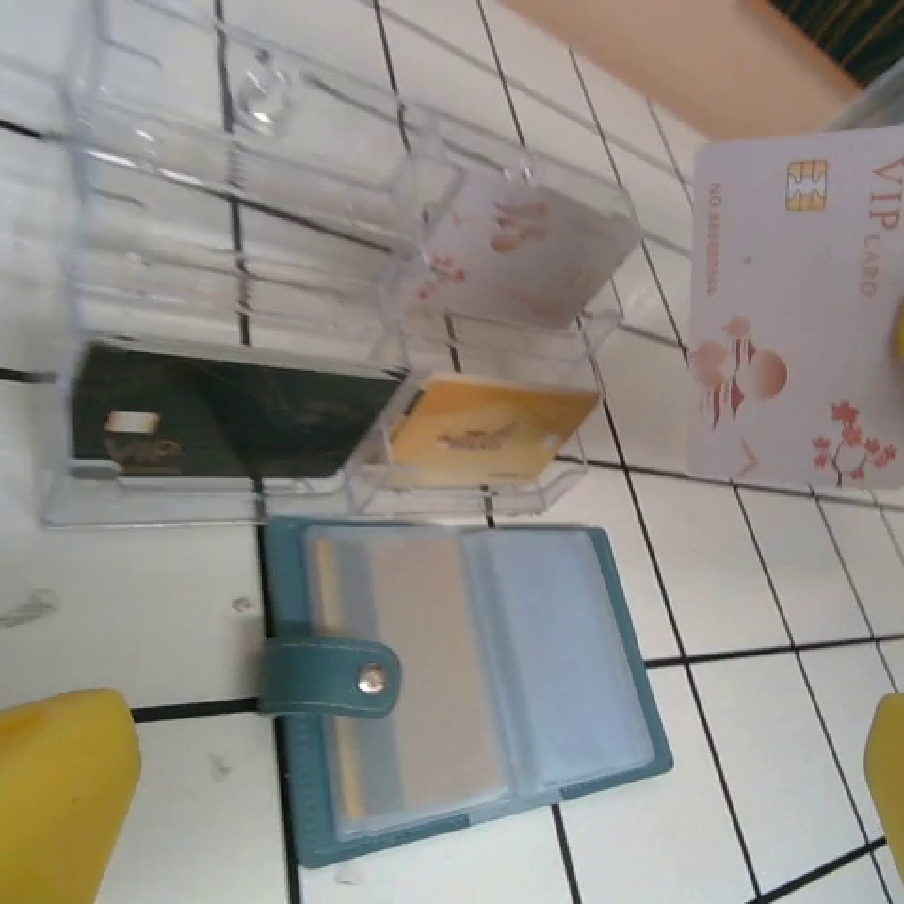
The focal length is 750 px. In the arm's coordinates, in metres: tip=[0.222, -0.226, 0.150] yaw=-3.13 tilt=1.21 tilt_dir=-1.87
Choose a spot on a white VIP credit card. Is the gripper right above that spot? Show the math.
White VIP credit card: at (808, 304)
Spot straight below the gripper: (144, 858)
Gap right in the image ≈ 0.075 m
Gap up in the image ≈ 0.108 m
Image right, in the arm's axes = (cos(yaw), sin(yaw)) = (cos(-3.13), sin(-3.13)) = (-1.000, -0.012)
Image up, in the arm's axes = (-sin(yaw), cos(yaw)) = (0.012, -1.000)
Move = gap right × image right + gap up × image up = 0.075 × (-1.000, -0.012) + 0.108 × (0.012, -1.000) = (-0.074, -0.109) m
New position = tip + move = (0.222, -0.226) + (-0.074, -0.109) = (0.148, -0.335) m
Distance to move = √((-0.074)² + (-0.109)²) = 0.132 m
Lined up (within 0.02 m)? 0.132 ≥ 0.02, so no
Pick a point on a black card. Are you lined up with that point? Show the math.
Black card: at (213, 419)
Spot straight below the gripper: (144, 858)
Gap right in the image ≈ -0.021 m, ignoring height (the point only appears right of the landing spot because of the viewpoint)
Gap up in the image ≈ 0.107 m
Image right, in the arm's axes = (cos(yaw), sin(yaw)) = (cos(-3.13), sin(-3.13)) = (-1.000, -0.012)
Image up, in the arm's axes = (-sin(yaw), cos(yaw)) = (0.012, -1.000)
Move = gap right × image right + gap up × image up = -0.021 × (-1.000, -0.012) + 0.107 × (0.012, -1.000) = (0.022, -0.107) m
New position = tip + move = (0.222, -0.226) + (0.022, -0.107) = (0.244, -0.333) m
Distance to move = √(0.022² + (-0.107)²) = 0.109 m
Lined up (within 0.02 m)? 0.109 ≥ 0.02, so no
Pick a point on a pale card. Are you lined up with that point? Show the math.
Pale card: at (405, 678)
Spot straight below the gripper: (144, 858)
Gap right in the image ≈ 0.064 m
Gap up in the image ≈ 0.056 m
Image right, in the arm's axes = (cos(yaw), sin(yaw)) = (cos(-3.13), sin(-3.13)) = (-1.000, -0.012)
Image up, in the arm's axes = (-sin(yaw), cos(yaw)) = (0.012, -1.000)
Move = gap right × image right + gap up × image up = 0.064 × (-1.000, -0.012) + 0.056 × (0.012, -1.000) = (-0.063, -0.057) m
New position = tip + move = (0.222, -0.226) + (-0.063, -0.057) = (0.159, -0.283) m
Distance to move = √((-0.063)² + (-0.057)²) = 0.085 m
Lined up (within 0.02 m)? 0.085 ≥ 0.02, so no
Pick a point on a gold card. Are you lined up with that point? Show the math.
Gold card: at (481, 424)
Spot straight below the gripper: (144, 858)
Gap right in the image ≈ 0.070 m
Gap up in the image ≈ 0.146 m
Image right, in the arm's axes = (cos(yaw), sin(yaw)) = (cos(-3.13), sin(-3.13)) = (-1.000, -0.012)
Image up, in the arm's axes = (-sin(yaw), cos(yaw)) = (0.012, -1.000)
Move = gap right × image right + gap up × image up = 0.070 × (-1.000, -0.012) + 0.146 × (0.012, -1.000) = (-0.068, -0.147) m
New position = tip + move = (0.222, -0.226) + (-0.068, -0.147) = (0.154, -0.373) m
Distance to move = √((-0.068)² + (-0.147)²) = 0.162 m
Lined up (within 0.02 m)? 0.162 ≥ 0.02, so no
